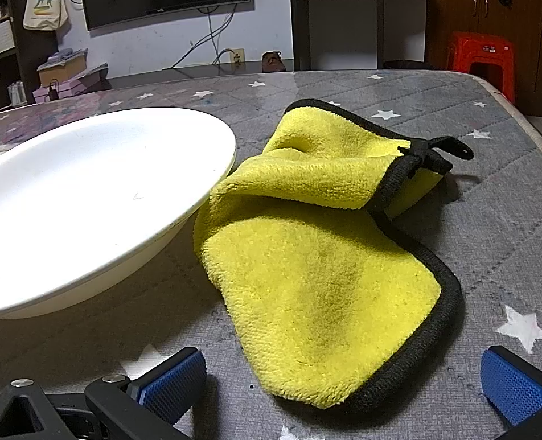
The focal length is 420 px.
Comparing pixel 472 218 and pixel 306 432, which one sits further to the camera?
pixel 472 218

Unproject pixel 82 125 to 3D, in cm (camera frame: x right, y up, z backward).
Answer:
(-16.2, 8.1, -33.2)

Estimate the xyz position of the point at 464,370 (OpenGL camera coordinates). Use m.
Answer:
(0.073, -0.058, -0.145)

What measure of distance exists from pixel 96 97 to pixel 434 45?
1.949m

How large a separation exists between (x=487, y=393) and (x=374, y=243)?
9.5 cm

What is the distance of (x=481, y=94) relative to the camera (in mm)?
431

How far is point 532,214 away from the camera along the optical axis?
0.740ft

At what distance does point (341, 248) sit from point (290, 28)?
2.258 m

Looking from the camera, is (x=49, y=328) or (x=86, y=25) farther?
(x=86, y=25)

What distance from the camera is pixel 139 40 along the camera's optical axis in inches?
93.00

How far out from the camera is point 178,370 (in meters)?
0.117

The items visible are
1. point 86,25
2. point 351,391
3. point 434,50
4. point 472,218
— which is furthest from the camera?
point 86,25

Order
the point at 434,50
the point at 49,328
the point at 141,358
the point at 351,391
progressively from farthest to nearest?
the point at 434,50, the point at 49,328, the point at 141,358, the point at 351,391

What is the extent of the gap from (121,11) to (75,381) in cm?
260.3

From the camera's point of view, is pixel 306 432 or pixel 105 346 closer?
pixel 306 432

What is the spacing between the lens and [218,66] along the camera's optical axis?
232.8cm

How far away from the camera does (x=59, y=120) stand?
52.2cm

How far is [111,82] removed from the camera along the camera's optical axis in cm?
242.8

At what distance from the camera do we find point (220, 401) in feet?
0.493

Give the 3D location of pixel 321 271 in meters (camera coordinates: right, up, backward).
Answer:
(0.021, -0.021, -0.176)

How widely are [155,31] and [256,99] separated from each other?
2.221 meters

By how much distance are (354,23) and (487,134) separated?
75.93 inches

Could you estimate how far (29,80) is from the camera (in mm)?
2282
